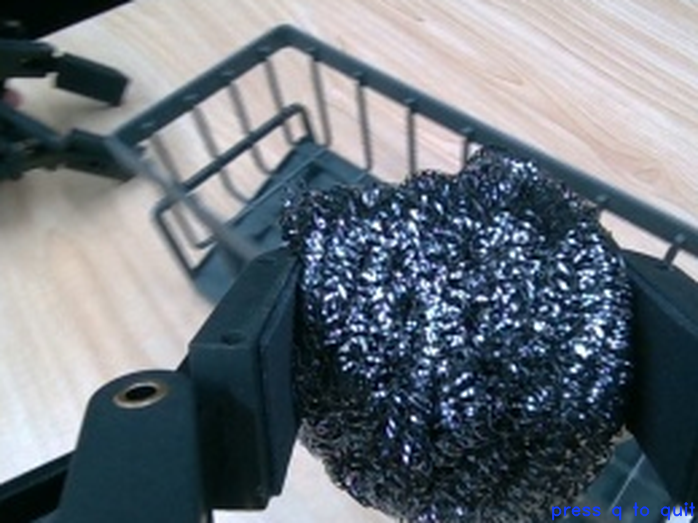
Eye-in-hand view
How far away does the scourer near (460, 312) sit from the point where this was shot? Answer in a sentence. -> The scourer near (460, 312) sits about 8.3 cm away.
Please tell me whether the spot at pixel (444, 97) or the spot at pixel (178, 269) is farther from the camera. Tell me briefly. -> The spot at pixel (444, 97), by depth.
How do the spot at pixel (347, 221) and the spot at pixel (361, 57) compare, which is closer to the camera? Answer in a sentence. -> The nearer one is the spot at pixel (347, 221).
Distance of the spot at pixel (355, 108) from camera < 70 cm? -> Yes
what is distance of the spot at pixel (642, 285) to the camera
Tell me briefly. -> Around 8.4 cm.
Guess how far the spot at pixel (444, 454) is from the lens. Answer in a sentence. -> The spot at pixel (444, 454) sits about 8.1 cm away.
